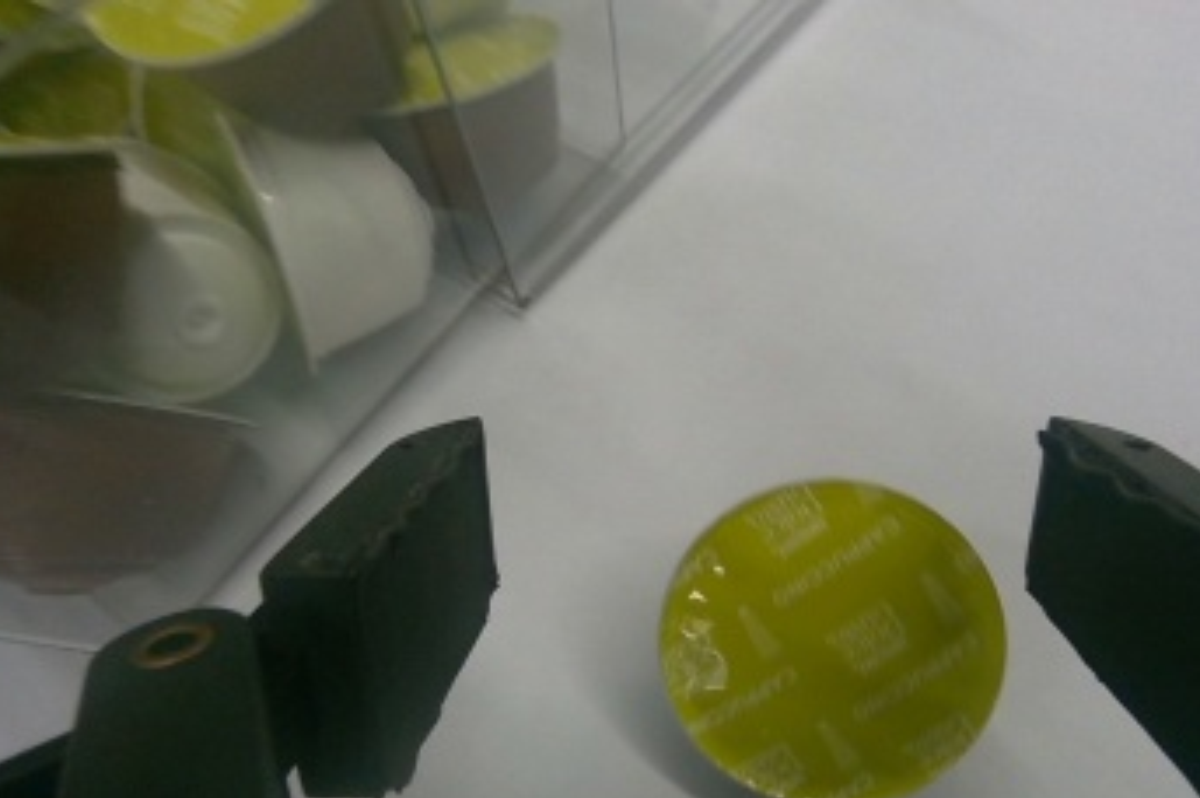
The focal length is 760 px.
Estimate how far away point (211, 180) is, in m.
0.144
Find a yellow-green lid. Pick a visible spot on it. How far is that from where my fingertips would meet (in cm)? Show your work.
Where the fingertips would meet: pixel (755, 463), depth ≈ 11.2 cm
Yellow-green lid: pixel (834, 621), depth ≈ 12.0 cm
Ahead = object depth − fingertip depth = 12.0 − 11.2 = 0.8 cm
Right of the fingertips ≈ 1.3 cm
Down from the fingertips ≈ 2.5 cm
Total distance = √(ahead² + right² + down²) = √(0.8² + 1.3² + 2.5²) = 2.9 cm
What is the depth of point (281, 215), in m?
0.135
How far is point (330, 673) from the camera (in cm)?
6.5
